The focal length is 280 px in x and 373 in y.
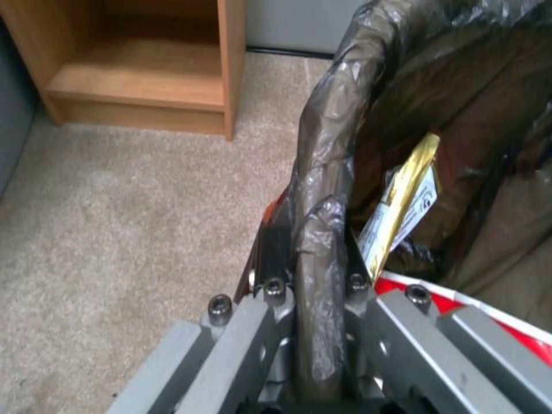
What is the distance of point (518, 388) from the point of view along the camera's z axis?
0.069 meters

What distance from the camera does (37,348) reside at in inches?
16.07

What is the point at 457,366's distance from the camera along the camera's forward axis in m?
0.069

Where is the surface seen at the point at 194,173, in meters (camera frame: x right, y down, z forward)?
(-0.176, -0.058, 0.609)

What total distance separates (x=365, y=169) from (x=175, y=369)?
0.156 m

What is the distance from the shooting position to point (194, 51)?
0.737 meters

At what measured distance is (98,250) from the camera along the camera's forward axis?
0.497m

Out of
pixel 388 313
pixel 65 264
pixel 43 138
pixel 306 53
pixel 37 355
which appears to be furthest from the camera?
pixel 306 53

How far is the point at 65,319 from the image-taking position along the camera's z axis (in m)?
0.432

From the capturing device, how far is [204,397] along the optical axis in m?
0.067

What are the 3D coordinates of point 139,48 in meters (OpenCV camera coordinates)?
(-0.353, -0.310, 0.723)

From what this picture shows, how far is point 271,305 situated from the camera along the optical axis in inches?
4.00

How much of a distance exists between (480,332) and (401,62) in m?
0.105

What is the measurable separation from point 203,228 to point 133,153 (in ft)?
0.765

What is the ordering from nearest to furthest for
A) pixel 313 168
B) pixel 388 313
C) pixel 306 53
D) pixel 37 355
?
1. pixel 388 313
2. pixel 313 168
3. pixel 37 355
4. pixel 306 53

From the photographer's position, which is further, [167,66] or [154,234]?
[167,66]

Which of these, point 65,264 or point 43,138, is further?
point 43,138

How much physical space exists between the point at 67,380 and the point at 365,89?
47.6 centimetres

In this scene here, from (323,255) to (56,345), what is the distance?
1.570 ft

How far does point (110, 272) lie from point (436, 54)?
50.9cm

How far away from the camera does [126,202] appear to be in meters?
0.554

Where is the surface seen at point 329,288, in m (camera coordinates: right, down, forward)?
(0.018, 0.020, 0.099)

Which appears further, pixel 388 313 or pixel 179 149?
pixel 179 149
